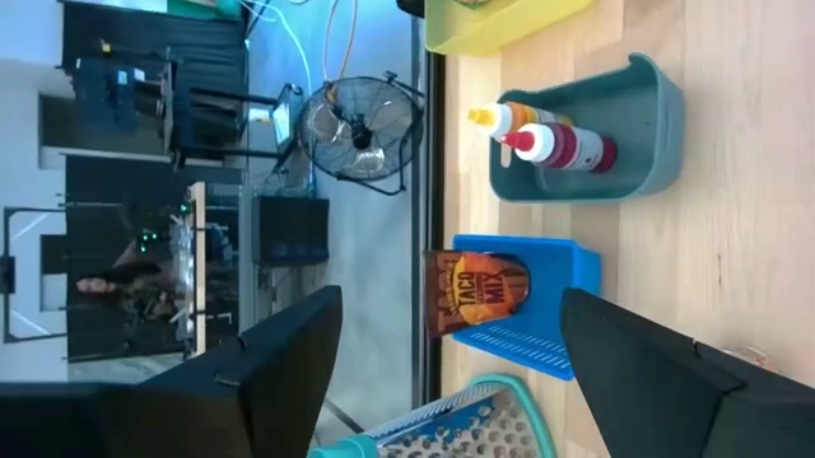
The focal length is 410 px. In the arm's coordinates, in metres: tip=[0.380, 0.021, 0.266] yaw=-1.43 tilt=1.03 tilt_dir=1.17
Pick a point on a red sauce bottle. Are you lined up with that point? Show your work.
Red sauce bottle: at (568, 145)
Where the gripper would land if lowered straight down: (774, 288)
Offset right in the picture ≈ -0.095 m
Offset up in the picture ≈ 0.107 m
Picture right, in the arm's axes = (cos(yaw), sin(yaw)) = (cos(-1.43), sin(-1.43)) = (0.140, -0.990)
Picture up, in the arm's axes = (-sin(yaw), cos(yaw)) = (0.990, 0.140)
Move = offset right * picture right + offset up * picture up = -0.095 * (0.140, -0.990) + 0.107 * (0.990, 0.140) = (0.093, 0.109) m
Goal = tip + move = (0.380, 0.021) + (0.093, 0.109) = (0.473, 0.130) m
Length of the move = sqrt(0.093^2 + 0.109^2) = 0.143 m
Lined up (within 0.02 m)? 0.143 >= 0.02, so no
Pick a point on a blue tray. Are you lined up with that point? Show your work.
Blue tray: at (535, 305)
Where the gripper would land if lowered straight down: (774, 288)
Offset right in the picture ≈ -0.194 m
Offset up in the picture ≈ -0.021 m
Picture right, in the arm's axes = (cos(yaw), sin(yaw)) = (cos(-1.43), sin(-1.43)) = (0.140, -0.990)
Picture up, in the arm's axes = (-sin(yaw), cos(yaw)) = (0.990, 0.140)
Move = offset right * picture right + offset up * picture up = -0.194 * (0.140, -0.990) + (-0.021) * (0.990, 0.140) = (-0.048, 0.189) m
Goal = tip + move = (0.380, 0.021) + (-0.048, 0.189) = (0.332, 0.210) m
Length of the move = sqrt((-0.048)^2 + 0.189^2) = 0.195 m
Lined up (within 0.02 m)? 0.195 >= 0.02, so no
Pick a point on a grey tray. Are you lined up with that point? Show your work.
Grey tray: at (643, 127)
Where the gripper would land if lowered straight down: (774, 288)
Offset right in the picture ≈ -0.070 m
Offset up in the picture ≈ 0.128 m
Picture right, in the arm's axes = (cos(yaw), sin(yaw)) = (cos(-1.43), sin(-1.43)) = (0.140, -0.990)
Picture up, in the arm's axes = (-sin(yaw), cos(yaw)) = (0.990, 0.140)
Move = offset right * picture right + offset up * picture up = -0.070 * (0.140, -0.990) + 0.128 * (0.990, 0.140) = (0.117, 0.087) m
Goal = tip + move = (0.380, 0.021) + (0.117, 0.087) = (0.497, 0.108) m
Length of the move = sqrt(0.117^2 + 0.087^2) = 0.146 m
Lined up (within 0.02 m)? 0.146 >= 0.02, so no
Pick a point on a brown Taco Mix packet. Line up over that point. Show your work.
Brown Taco Mix packet: at (478, 291)
Where the gripper would land if lowered straight down: (774, 288)
Offset right in the picture ≈ -0.210 m
Offset up in the picture ≈ -0.006 m
Picture right, in the arm's axes = (cos(yaw), sin(yaw)) = (cos(-1.43), sin(-1.43)) = (0.140, -0.990)
Picture up, in the arm's axes = (-sin(yaw), cos(yaw)) = (0.990, 0.140)
Move = offset right * picture right + offset up * picture up = -0.210 * (0.140, -0.990) + (-0.006) * (0.990, 0.140) = (-0.035, 0.207) m
Goal = tip + move = (0.380, 0.021) + (-0.035, 0.207) = (0.345, 0.228) m
Length of the move = sqrt((-0.035)^2 + 0.207^2) = 0.210 m
Lined up before the move (within 0.02 m)? 0.210 >= 0.02, so no
